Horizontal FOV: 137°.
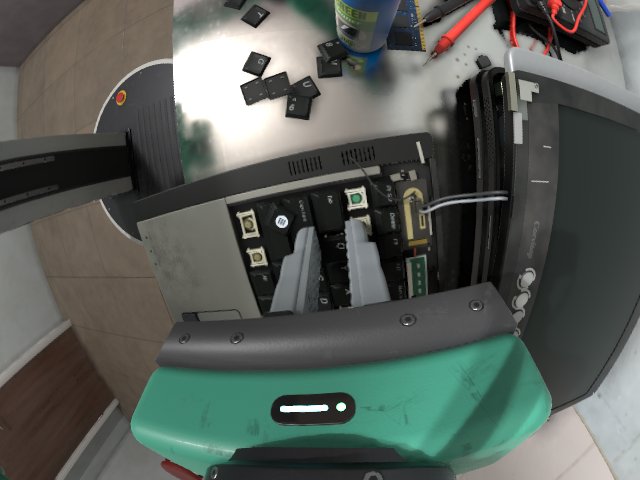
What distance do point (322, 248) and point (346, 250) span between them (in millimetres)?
15

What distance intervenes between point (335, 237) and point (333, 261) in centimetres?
1.6

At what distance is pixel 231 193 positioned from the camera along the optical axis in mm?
175

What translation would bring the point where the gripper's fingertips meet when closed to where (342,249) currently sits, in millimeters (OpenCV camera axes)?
(6, 7, 1)

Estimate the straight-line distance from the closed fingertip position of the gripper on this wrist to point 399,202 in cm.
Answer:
5.0

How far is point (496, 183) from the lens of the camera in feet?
0.502

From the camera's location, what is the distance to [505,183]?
0.120m

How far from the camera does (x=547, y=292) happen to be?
5.26 inches

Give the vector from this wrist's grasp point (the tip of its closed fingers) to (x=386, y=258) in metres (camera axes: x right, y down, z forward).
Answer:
(0.038, 0.014, 0.014)

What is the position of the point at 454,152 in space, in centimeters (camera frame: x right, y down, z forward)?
(10.2, -6.6, 17.7)

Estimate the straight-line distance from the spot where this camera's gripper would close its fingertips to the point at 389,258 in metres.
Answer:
0.048

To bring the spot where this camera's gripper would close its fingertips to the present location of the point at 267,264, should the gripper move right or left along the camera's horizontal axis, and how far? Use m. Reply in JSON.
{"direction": "left", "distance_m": 0.046}

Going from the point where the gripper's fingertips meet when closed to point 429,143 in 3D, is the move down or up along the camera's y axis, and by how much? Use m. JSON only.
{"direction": "up", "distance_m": 0.060}

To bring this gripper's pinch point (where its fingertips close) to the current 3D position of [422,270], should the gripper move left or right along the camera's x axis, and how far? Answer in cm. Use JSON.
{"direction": "right", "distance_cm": 6.6}

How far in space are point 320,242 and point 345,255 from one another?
18 millimetres

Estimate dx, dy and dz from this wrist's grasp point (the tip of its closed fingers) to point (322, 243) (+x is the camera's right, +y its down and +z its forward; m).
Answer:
(-0.006, 0.004, 0.002)

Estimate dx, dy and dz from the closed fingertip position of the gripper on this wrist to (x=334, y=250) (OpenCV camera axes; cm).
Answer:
(0.1, 0.8, 0.2)

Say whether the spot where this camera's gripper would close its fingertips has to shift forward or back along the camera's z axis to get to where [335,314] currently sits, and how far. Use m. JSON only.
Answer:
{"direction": "back", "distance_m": 0.088}

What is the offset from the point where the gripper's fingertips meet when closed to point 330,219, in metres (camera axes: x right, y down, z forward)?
(-0.001, -0.012, 0.007)

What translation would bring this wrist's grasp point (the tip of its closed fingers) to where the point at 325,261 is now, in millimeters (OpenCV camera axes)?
(-4, 15, 6)
